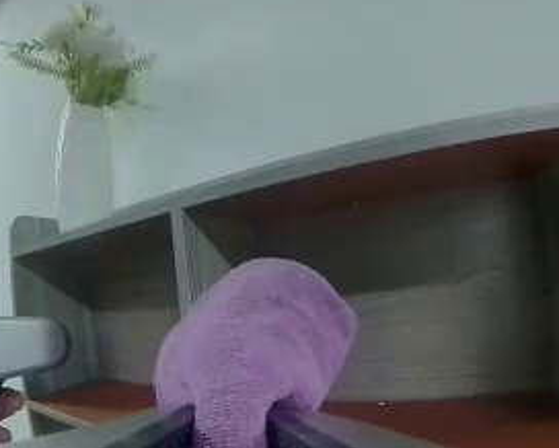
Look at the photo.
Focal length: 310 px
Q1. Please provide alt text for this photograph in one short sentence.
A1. A gripper holds a purple cloth before a grey shelf unit topped with a vase of flowers.

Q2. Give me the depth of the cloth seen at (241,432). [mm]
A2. About 89 millimetres.

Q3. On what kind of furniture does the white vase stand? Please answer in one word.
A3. Shelf

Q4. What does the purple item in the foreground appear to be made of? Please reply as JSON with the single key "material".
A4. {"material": "fabric"}

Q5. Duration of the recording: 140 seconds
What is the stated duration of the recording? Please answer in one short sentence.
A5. The stated duration of the recording is 140 seconds.

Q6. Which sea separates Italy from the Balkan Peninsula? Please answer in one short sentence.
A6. The Adriatic Sea separates Italy from the Balkan Peninsula.

